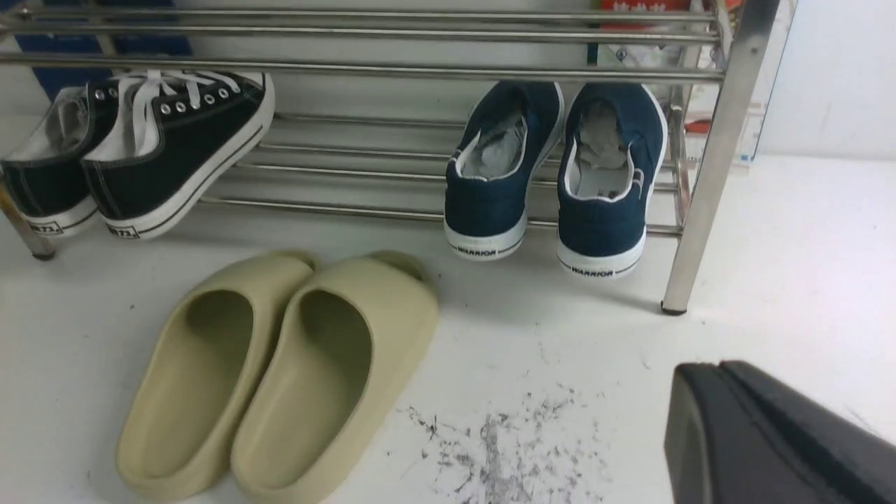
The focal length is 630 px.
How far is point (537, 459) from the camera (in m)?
0.476
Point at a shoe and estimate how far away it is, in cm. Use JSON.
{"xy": [514, 127], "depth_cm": 57.7}
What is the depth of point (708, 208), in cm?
46.9
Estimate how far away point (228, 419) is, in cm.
48.1
